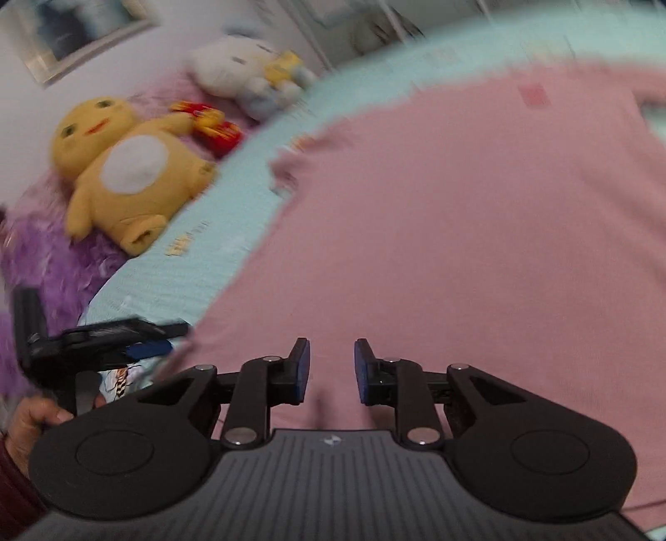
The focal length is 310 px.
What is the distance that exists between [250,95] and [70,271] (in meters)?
1.054

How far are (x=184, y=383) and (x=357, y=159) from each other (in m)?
0.399

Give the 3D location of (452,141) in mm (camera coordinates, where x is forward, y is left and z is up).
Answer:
(323, -138, 154)

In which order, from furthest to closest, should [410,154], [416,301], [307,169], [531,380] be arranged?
1. [307,169]
2. [410,154]
3. [416,301]
4. [531,380]

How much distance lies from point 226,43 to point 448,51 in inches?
41.43

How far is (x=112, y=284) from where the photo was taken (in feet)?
2.383

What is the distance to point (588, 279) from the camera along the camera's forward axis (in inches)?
5.33

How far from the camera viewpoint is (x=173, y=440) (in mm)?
51

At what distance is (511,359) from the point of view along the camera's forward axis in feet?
0.455

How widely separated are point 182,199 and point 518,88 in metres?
0.941

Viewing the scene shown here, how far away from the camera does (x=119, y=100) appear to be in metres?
0.791

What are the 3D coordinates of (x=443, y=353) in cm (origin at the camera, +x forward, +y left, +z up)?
(16.5, -6.2, -4.6)

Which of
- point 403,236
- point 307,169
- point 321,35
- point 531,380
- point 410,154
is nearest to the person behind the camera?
point 531,380

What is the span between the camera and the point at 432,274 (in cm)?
21.0

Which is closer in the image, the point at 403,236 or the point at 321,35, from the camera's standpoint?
the point at 403,236

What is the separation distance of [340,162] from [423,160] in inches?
6.07

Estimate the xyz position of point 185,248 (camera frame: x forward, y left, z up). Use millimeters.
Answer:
(597, 310, 50)

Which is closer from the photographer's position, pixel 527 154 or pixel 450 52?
pixel 527 154

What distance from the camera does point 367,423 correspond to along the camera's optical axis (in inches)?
6.21

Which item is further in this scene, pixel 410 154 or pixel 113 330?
pixel 410 154

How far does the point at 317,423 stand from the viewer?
0.575 feet

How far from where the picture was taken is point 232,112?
4.292 ft

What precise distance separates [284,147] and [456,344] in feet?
2.322
